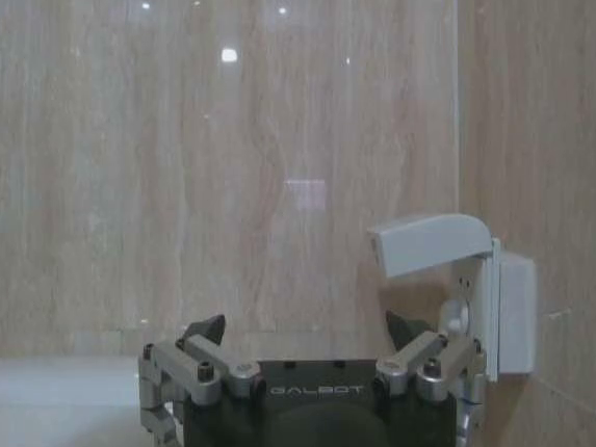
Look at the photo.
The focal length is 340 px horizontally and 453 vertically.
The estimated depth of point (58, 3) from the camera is 44 cm.
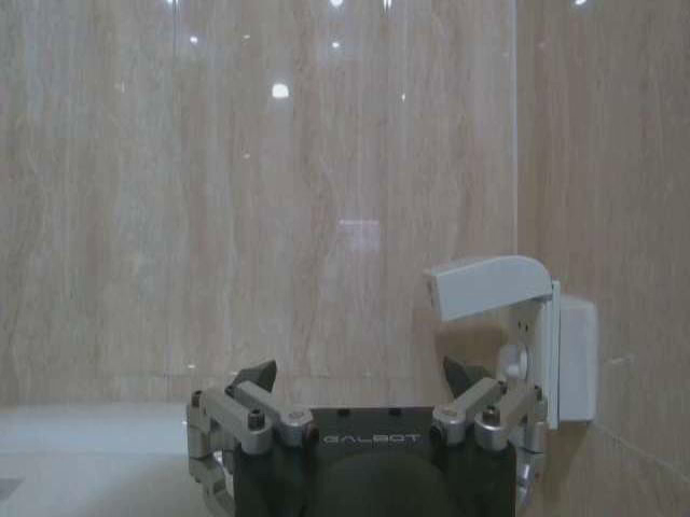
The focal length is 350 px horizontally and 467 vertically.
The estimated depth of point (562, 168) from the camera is 40 cm.
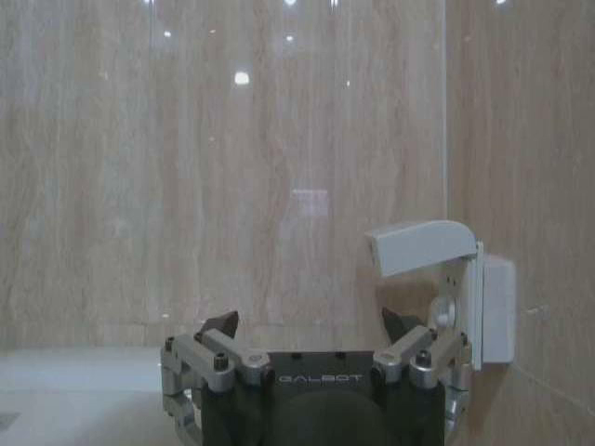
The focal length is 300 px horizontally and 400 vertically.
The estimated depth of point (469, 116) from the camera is 42 cm.
